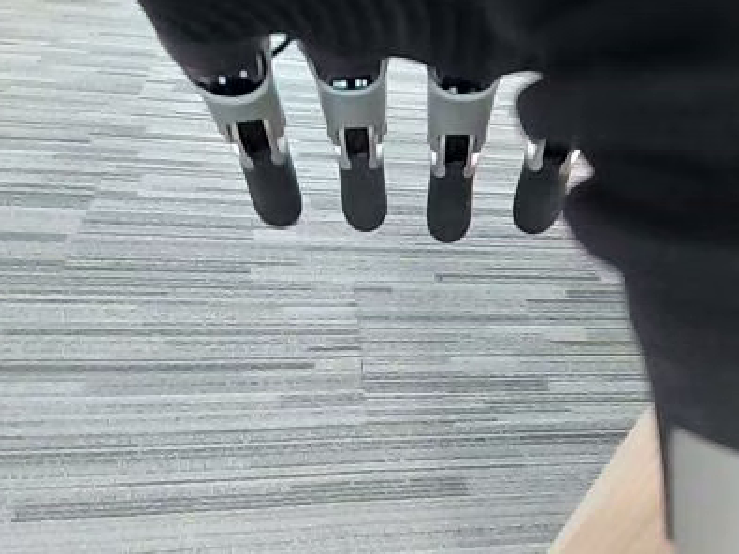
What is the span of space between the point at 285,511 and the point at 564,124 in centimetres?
55.1

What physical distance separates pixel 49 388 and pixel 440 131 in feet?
2.01

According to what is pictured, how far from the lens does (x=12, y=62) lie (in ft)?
3.80

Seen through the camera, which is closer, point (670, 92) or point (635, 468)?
point (670, 92)

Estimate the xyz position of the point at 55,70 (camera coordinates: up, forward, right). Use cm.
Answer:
(37.6, 115.3, -57.9)

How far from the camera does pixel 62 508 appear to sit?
1.741 feet

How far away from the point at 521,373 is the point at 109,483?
0.48 metres

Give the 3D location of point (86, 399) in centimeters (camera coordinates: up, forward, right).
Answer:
(-13.2, 62.2, -30.2)

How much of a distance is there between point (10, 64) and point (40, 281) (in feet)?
2.01

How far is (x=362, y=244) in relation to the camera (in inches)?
34.32

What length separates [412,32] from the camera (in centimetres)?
8.5

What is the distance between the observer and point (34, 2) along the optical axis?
136.7 centimetres

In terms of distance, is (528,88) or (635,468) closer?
(528,88)

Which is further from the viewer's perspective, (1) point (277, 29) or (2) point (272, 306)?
(2) point (272, 306)

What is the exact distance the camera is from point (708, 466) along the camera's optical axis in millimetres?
63

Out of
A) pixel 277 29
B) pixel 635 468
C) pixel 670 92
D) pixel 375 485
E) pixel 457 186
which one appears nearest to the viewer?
pixel 670 92

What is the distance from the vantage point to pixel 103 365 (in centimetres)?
66.0

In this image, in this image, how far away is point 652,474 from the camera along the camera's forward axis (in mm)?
390

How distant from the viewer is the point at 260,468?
0.58 metres

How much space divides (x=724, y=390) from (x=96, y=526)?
0.58m

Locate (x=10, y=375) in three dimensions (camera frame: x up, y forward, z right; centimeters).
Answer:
(-10.8, 63.7, -38.9)

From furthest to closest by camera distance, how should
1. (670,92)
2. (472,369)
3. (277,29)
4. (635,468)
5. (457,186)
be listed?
(472,369) > (635,468) > (457,186) > (277,29) > (670,92)
